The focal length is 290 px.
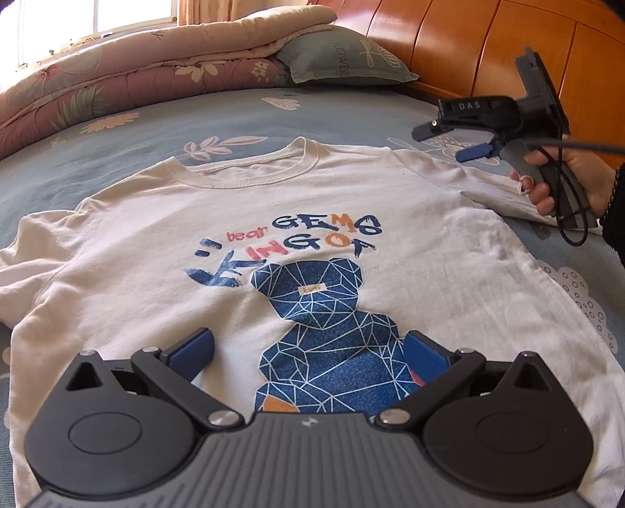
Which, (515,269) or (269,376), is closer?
(269,376)

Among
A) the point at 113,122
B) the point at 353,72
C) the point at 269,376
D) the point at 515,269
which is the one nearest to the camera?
the point at 269,376

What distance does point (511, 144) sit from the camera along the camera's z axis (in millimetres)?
238

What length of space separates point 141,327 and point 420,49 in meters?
1.057

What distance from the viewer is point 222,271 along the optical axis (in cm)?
17.9

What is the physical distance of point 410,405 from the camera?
0.213 feet

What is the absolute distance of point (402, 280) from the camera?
18.5cm

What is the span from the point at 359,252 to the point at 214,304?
0.104 m

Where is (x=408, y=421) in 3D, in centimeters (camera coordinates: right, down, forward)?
(2.3, 3.7, 5.9)

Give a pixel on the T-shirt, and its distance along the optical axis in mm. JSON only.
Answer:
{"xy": [273, 250], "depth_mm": 197}

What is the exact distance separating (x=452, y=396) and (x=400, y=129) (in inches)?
20.27

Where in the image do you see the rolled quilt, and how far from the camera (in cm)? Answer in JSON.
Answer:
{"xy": [137, 77], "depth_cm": 55.1}

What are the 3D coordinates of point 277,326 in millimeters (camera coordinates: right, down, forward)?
(-17, 33, 151)

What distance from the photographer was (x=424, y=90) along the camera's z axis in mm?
766

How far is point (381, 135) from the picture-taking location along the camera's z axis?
43.2 centimetres

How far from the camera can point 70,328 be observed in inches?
5.16

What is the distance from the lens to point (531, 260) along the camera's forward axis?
212mm

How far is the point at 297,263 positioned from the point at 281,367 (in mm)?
74

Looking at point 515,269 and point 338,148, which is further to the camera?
point 338,148
